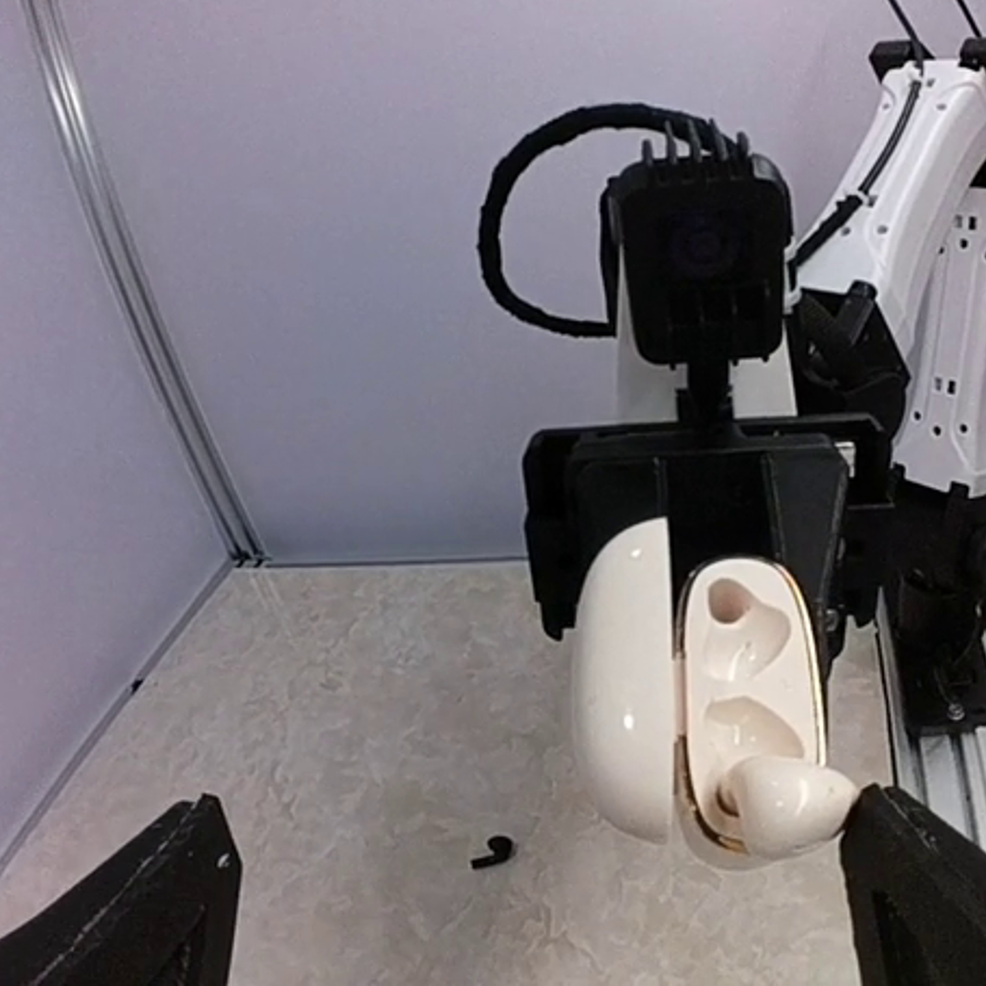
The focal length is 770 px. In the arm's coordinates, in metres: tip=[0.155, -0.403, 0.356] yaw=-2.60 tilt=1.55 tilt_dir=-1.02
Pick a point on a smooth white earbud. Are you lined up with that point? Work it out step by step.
Smooth white earbud: pixel (792, 802)
Spot straight below the gripper: below the picture
Error right in the picture ≈ 0.035 m
Error up in the picture ≈ 0.000 m
Picture right, in the arm's axes = (cos(yaw), sin(yaw)) = (cos(-2.60), sin(-2.60)) = (-0.857, -0.516)
Picture up, in the arm's axes = (-sin(yaw), cos(yaw)) = (0.516, -0.857)
Move = error right * picture right + error up * picture up = 0.035 * (-0.857, -0.516) + 0.000 * (0.516, -0.857) = (-0.030, -0.018) m
Goal = tip + move = (0.155, -0.403) + (-0.030, -0.018) = (0.125, -0.421) m
Length of the move = sqrt((-0.030)^2 + (-0.018)^2) = 0.035 m
Lined up (within 0.02 m)? 0.035 >= 0.02, so no
